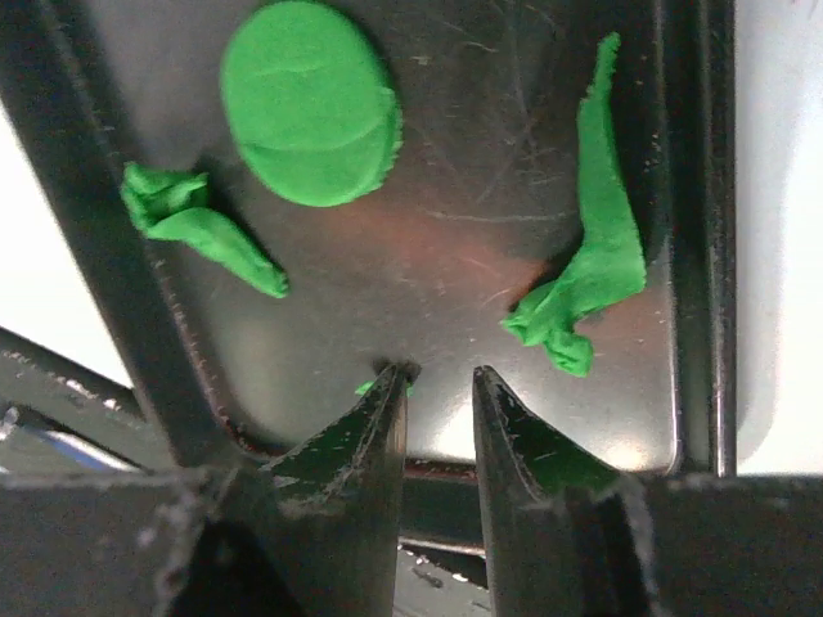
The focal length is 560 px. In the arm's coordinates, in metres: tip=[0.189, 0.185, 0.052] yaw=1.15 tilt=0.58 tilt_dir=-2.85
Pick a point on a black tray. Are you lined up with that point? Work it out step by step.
Black tray: pixel (410, 264)
Spot straight below the gripper: (495, 302)
Gap right in the picture ≈ -0.031 m
Gap up in the picture ≈ 0.010 m
Picture right, in the arm's axes = (cos(yaw), sin(yaw)) = (cos(1.15), sin(1.15)) = (0.408, 0.913)
Picture up, in the arm's axes = (-sin(yaw), cos(yaw)) = (-0.913, 0.408)
Move = gap right * picture right + gap up * picture up = -0.031 * (0.408, 0.913) + 0.010 * (-0.913, 0.408) = (-0.022, -0.024) m
New position = tip + move = (0.189, 0.185) + (-0.022, -0.024) = (0.167, 0.161) m
Distance to move = sqrt((-0.022)^2 + (-0.024)^2) = 0.033 m
Lined up (within 0.02 m)? 0.033 >= 0.02, so no
